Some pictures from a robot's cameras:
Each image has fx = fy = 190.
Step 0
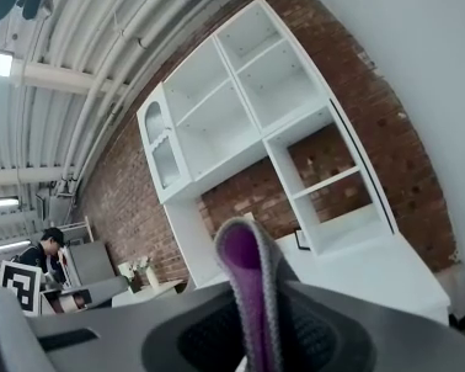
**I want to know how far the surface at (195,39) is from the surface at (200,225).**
around 143.4 cm

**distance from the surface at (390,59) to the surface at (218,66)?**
around 89.1 cm

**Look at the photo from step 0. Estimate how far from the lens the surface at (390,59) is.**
around 50.1 cm

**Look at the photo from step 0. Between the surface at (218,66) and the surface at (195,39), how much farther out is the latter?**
around 31.4 cm

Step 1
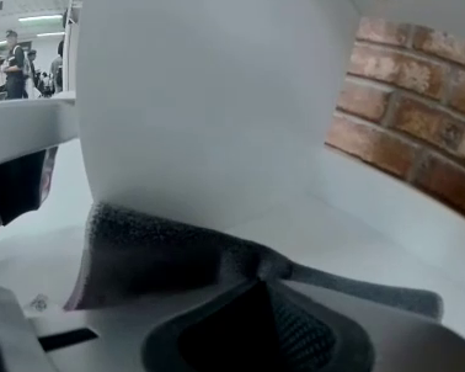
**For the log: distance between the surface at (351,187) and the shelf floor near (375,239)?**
around 6.9 cm

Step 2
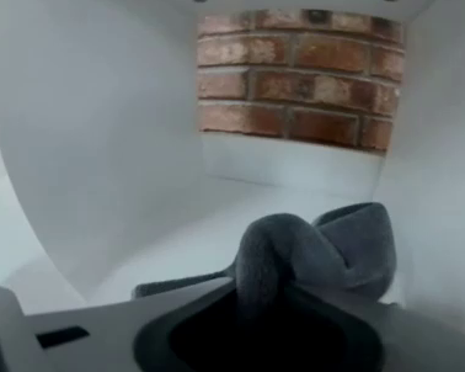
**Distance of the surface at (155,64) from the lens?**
around 17.4 cm

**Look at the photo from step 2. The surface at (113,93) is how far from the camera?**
around 14.3 cm

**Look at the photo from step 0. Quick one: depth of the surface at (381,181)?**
around 69.4 cm

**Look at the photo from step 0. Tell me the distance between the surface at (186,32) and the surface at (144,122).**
around 91.5 cm

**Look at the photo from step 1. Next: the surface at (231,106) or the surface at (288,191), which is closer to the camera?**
the surface at (231,106)

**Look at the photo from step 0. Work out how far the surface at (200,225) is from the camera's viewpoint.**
around 119.7 cm

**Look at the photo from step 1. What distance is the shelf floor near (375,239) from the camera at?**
around 16.8 cm

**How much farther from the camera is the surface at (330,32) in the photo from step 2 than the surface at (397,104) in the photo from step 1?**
2.8 cm

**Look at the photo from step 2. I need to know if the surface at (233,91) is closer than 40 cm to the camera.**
yes

